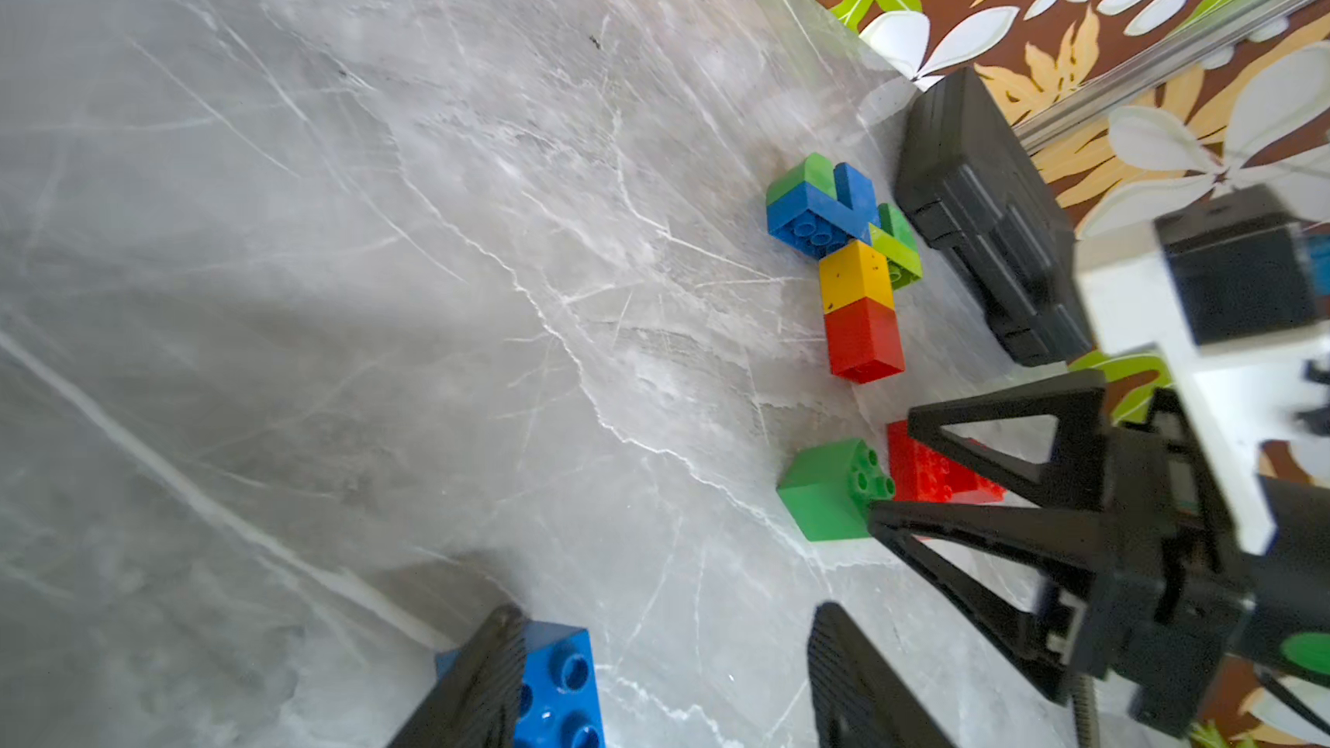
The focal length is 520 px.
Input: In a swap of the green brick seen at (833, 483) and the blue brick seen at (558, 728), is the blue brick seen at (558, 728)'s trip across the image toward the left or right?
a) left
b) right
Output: b
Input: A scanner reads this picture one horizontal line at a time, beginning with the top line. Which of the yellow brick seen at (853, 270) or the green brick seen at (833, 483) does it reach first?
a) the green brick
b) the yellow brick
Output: b
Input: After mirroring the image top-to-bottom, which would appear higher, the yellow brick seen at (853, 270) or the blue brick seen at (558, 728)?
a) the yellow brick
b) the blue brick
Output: b
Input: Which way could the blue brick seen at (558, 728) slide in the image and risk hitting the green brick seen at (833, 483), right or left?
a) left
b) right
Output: b
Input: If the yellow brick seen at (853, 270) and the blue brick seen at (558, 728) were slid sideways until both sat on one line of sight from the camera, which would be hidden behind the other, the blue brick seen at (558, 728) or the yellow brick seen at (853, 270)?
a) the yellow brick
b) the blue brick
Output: a
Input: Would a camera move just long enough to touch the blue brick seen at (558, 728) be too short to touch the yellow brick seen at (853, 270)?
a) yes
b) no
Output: a
